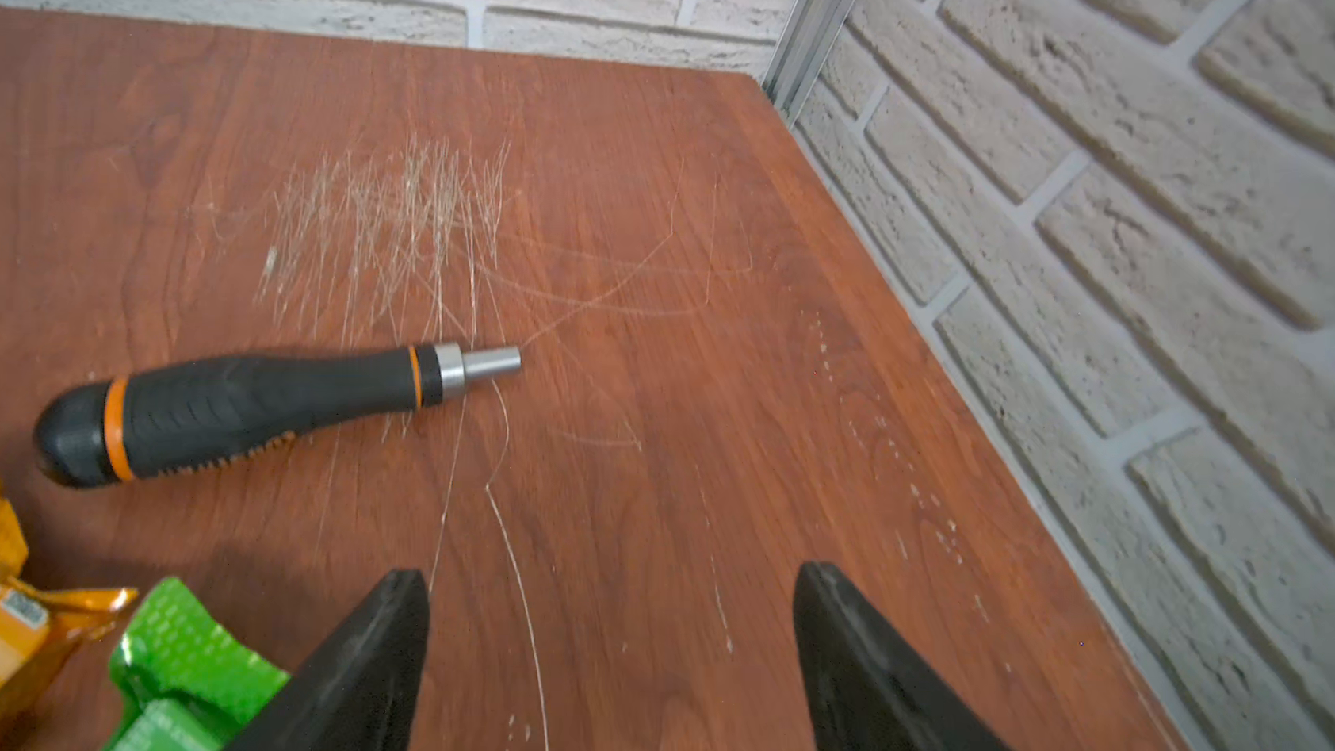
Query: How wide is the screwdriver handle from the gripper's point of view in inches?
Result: My estimate is 1.3 inches.
